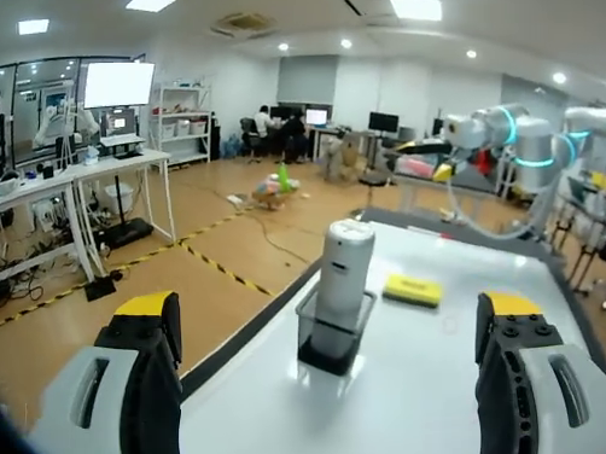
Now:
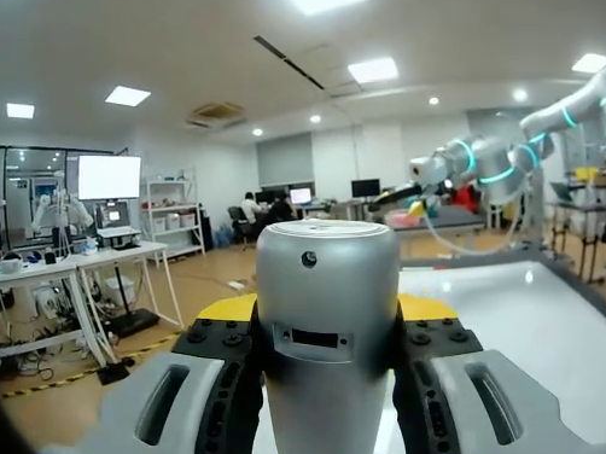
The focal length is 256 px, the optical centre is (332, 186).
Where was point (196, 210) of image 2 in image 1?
[207, 118]
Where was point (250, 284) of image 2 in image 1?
[249, 200]
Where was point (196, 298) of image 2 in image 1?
[192, 210]
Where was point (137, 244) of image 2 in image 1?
[139, 152]
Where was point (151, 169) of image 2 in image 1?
[167, 75]
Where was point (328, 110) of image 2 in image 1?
[361, 38]
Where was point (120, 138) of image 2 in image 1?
[139, 43]
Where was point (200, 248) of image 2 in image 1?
[206, 156]
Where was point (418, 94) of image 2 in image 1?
[457, 43]
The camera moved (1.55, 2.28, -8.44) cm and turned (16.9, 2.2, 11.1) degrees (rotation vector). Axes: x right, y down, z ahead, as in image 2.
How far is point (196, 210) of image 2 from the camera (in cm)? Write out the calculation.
Same point in image 1: (207, 118)
Lens distortion: too large to triangulate
Depth by eye ≈ 454.6 cm
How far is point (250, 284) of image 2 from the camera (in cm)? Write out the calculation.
Same point in image 1: (249, 200)
Lens distortion: too large to triangulate
Depth by eye ≈ 278.7 cm
